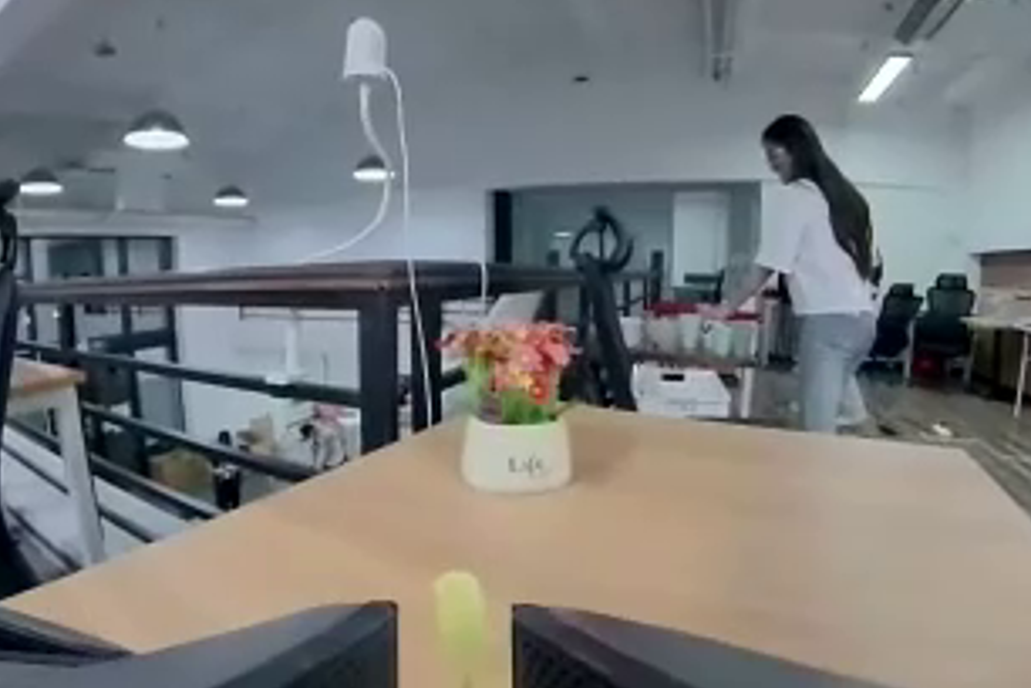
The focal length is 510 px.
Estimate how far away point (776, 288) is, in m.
4.243
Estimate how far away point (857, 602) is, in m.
0.304
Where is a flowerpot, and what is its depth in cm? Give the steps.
Position in the image: (503, 460)
Opposite edges: (463, 455), (571, 455)
Span in the image = 571 - 463 = 108 px
Actual span ~ 11.6 cm
Distance = focal length * actual span / span in the image = 510 * 11.6 / 108 = 54.8 cm
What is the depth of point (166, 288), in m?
1.065
